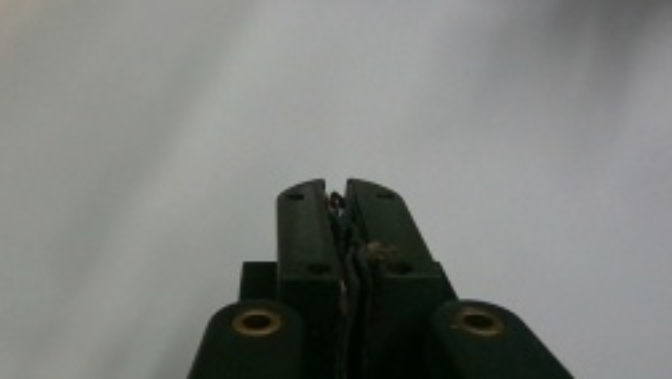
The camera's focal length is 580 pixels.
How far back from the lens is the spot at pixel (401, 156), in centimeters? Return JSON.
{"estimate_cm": 21.6}

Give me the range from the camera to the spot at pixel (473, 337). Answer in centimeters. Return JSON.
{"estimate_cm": 7.3}

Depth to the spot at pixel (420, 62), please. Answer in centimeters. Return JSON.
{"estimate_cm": 24.3}

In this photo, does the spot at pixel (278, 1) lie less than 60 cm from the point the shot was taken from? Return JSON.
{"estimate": true}

